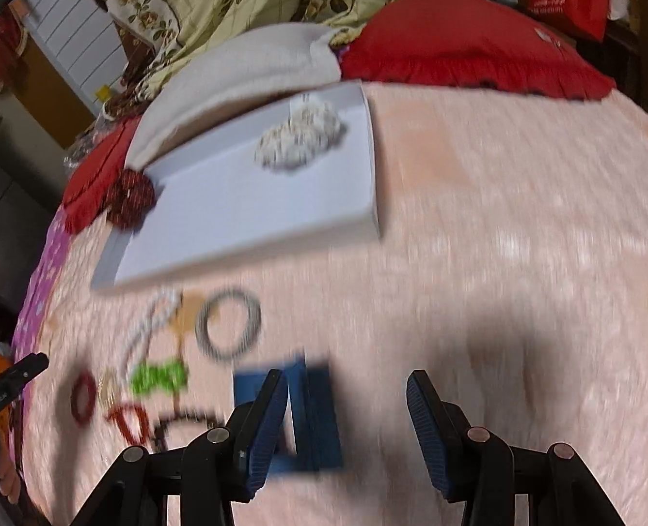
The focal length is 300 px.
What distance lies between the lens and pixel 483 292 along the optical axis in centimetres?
15.5

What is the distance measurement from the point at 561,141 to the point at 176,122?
487mm

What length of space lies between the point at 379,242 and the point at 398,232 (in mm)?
15

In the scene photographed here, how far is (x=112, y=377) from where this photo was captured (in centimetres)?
23.1

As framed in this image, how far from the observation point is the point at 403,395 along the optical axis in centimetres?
14.2

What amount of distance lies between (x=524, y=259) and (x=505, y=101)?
21.5 centimetres

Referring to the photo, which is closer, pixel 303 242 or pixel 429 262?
pixel 429 262

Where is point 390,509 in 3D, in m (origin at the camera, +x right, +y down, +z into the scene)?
(0.032, 0.123, 0.110)

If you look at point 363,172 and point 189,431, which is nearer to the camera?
point 189,431

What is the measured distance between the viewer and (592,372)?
105 millimetres

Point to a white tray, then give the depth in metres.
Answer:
(252,230), 0.251 metres

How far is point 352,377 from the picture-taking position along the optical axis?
0.16m

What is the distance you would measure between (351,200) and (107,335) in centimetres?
29.6

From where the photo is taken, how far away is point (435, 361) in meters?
0.14

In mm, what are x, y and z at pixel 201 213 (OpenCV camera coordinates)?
(-130, -55, 299)

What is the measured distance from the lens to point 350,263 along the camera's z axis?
200mm

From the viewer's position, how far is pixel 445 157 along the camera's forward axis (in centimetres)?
22.4

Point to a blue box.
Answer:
[313, 413]

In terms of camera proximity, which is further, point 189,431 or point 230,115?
point 230,115
